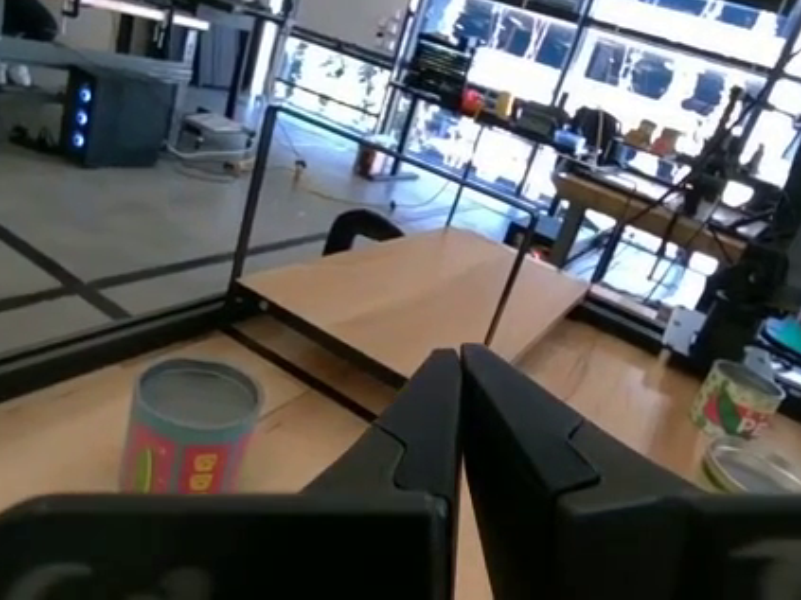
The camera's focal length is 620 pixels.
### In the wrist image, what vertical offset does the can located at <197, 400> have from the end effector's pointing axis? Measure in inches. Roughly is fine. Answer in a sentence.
Moving 5 in down aligns it.

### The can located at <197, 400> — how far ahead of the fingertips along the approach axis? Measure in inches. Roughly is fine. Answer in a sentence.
It's 7 in.

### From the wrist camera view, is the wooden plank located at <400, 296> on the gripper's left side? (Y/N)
Y

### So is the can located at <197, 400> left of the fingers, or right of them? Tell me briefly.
Left, I think.

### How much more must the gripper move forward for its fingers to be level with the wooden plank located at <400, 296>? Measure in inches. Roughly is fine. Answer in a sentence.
It's 16 in.

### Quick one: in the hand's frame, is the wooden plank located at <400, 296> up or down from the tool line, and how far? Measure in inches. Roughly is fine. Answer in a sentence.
Go 6 in down.

